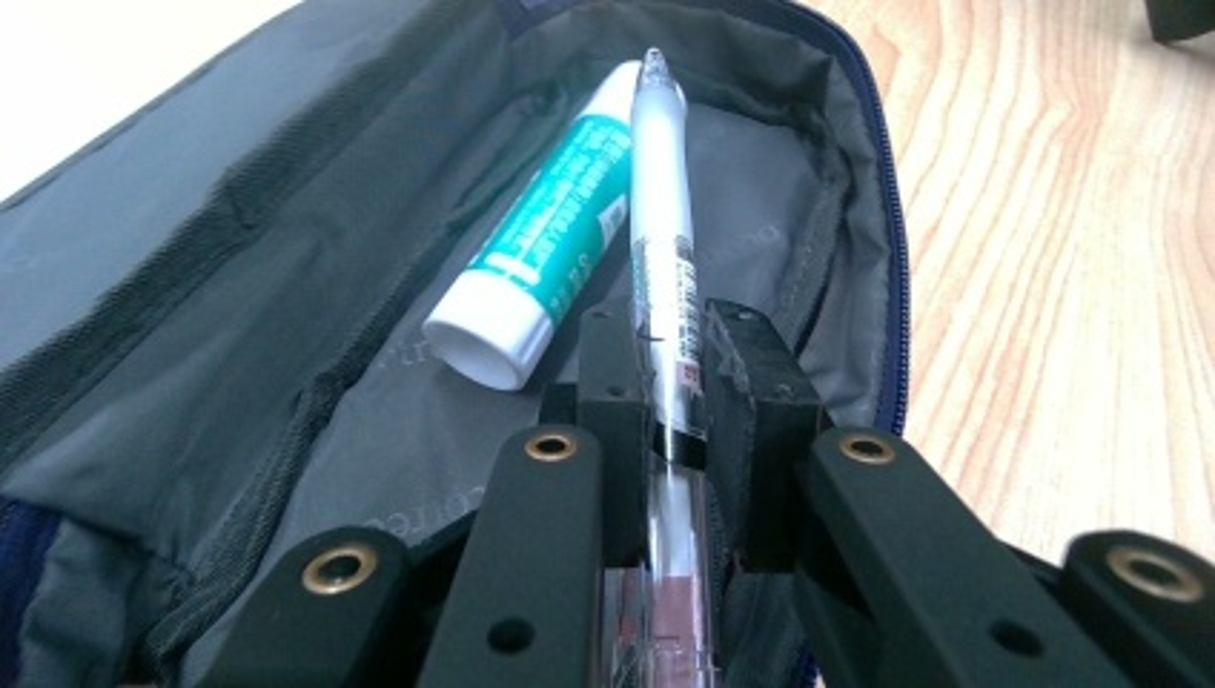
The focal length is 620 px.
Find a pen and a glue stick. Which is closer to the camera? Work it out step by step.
Pen: at (669, 351), depth ~ 10.0 cm
Glue stick: at (500, 311), depth ~ 12.9 cm
Compare the depths: 10.0 < 12.9
Answer: pen
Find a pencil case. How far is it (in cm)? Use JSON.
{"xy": [239, 414], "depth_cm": 12.6}
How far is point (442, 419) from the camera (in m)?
0.140
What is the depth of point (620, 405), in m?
0.077
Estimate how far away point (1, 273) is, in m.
0.130
